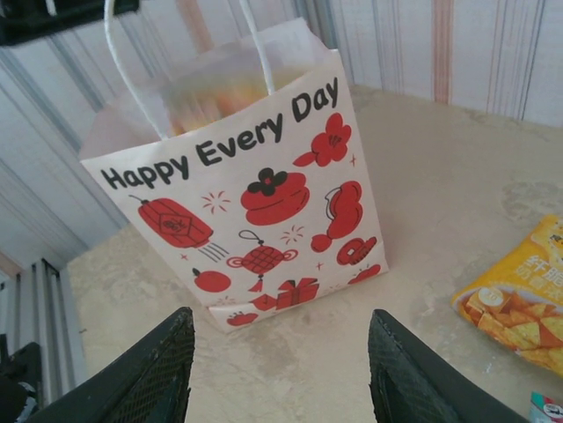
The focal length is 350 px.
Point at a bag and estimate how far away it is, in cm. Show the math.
Pixel: (252, 202)
Opposite edges: (137, 227), (359, 136)
Apparent span = sqrt((359 - 137)^2 + (227 - 136)^2) = 240 px
True span ≈ 19.5 cm
Distance = focal length * true span / apparent span = 350 * 19.5 / 240 = 28.4 cm
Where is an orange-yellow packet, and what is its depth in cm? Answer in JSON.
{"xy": [513, 303], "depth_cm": 32.1}
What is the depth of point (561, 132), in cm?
48.4
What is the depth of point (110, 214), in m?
0.702
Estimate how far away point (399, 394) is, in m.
0.075
